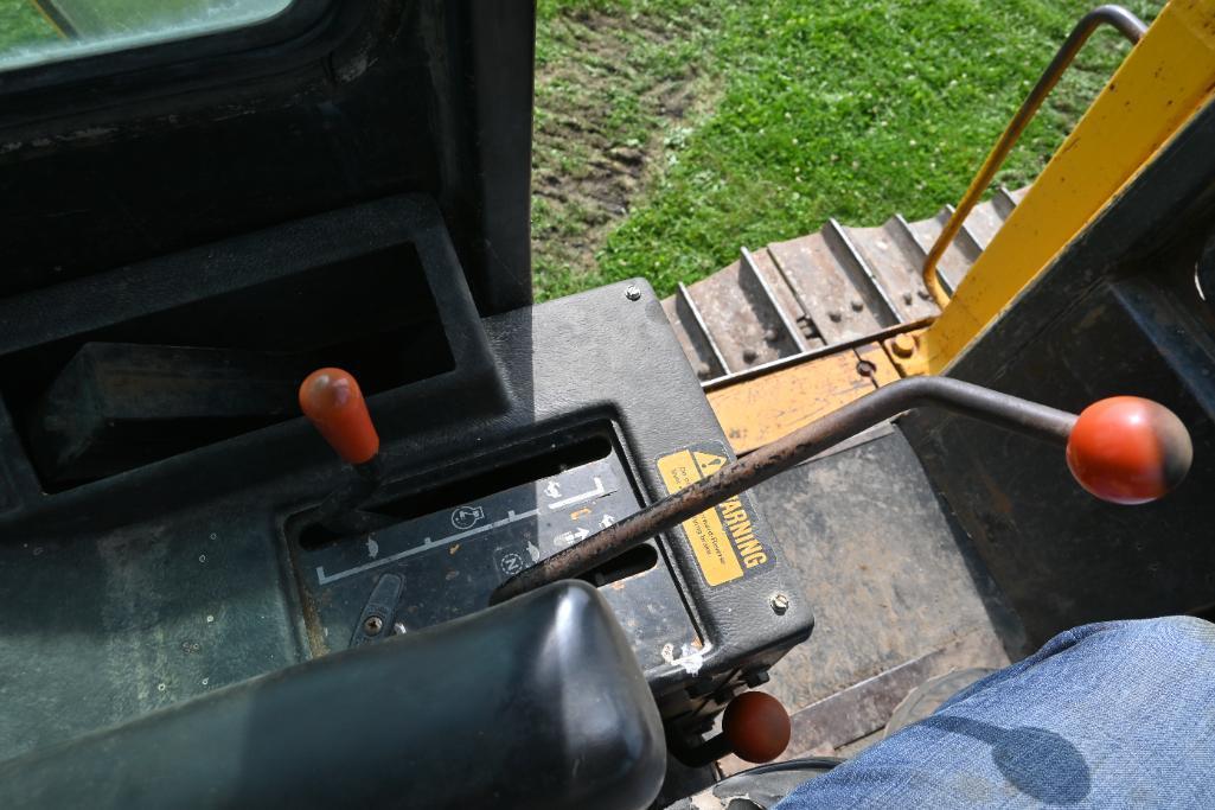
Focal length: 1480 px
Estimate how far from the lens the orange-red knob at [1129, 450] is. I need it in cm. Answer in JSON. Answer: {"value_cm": 62.5}
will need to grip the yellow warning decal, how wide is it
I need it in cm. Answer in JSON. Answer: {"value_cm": 4.1}
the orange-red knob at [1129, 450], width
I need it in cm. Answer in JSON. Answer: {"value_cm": 5.4}
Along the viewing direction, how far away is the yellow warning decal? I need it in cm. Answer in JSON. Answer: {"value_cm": 83.8}
